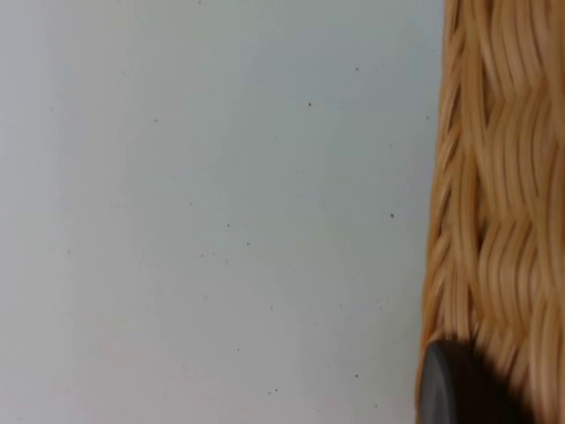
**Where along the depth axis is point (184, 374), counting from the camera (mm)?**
190 millimetres

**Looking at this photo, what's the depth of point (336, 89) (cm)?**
22.0 centimetres

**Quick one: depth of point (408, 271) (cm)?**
21.7 centimetres

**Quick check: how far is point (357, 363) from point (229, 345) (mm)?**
51 millimetres

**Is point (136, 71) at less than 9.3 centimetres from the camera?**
no

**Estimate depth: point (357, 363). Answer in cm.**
21.0 centimetres

